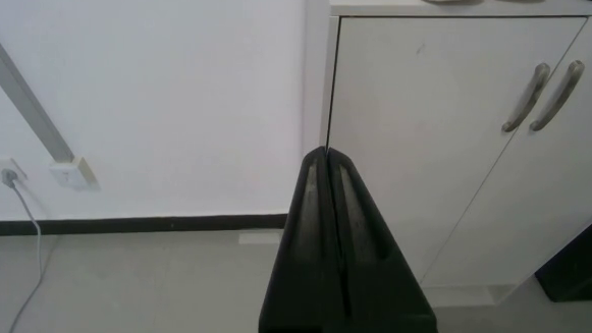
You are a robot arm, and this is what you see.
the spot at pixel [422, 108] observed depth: 34.9 centimetres.
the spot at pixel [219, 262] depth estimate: 83.0 centimetres.
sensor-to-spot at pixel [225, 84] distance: 59.9 centimetres.
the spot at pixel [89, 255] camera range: 83.1 centimetres.
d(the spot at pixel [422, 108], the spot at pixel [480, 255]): 38.4 centimetres.
